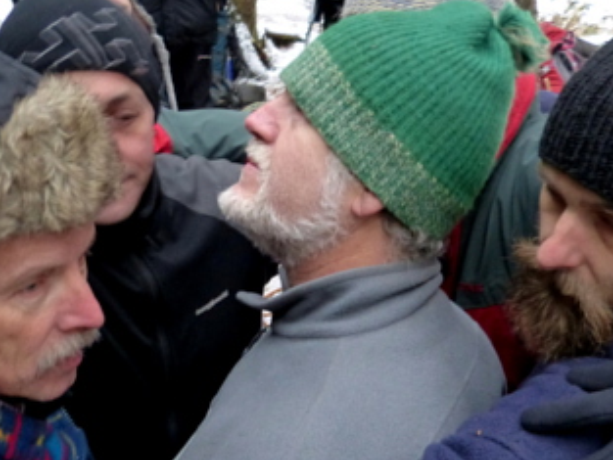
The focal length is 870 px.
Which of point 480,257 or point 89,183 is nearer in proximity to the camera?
point 89,183

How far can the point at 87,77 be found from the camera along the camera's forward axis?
2.20 meters

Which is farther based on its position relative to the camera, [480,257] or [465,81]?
[480,257]

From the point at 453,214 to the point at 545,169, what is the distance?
0.89 ft

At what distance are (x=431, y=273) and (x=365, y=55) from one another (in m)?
0.46

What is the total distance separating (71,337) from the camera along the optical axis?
1575 mm

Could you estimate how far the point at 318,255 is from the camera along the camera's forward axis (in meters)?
1.83

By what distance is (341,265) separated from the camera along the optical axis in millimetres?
1803

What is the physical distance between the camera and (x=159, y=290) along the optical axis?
7.23 ft

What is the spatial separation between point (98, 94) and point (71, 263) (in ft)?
2.41

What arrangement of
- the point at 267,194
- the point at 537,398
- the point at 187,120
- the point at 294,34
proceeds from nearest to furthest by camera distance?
the point at 537,398 → the point at 267,194 → the point at 187,120 → the point at 294,34

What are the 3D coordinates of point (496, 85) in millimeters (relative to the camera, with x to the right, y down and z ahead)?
(396, -301, 1850)

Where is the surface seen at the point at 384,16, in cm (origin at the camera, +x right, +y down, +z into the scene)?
(17, -45, 187)

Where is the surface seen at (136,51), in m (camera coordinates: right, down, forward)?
(-0.44, -0.46, 2.28)

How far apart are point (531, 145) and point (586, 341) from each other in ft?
2.85

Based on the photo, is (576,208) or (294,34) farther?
(294,34)

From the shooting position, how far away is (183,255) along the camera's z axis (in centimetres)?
226

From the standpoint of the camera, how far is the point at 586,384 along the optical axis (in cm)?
132

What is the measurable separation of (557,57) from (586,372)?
6.95 feet

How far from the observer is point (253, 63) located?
7832 millimetres

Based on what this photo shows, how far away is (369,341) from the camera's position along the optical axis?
5.33 ft

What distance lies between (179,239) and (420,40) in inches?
33.5

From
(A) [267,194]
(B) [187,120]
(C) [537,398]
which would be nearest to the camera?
(C) [537,398]
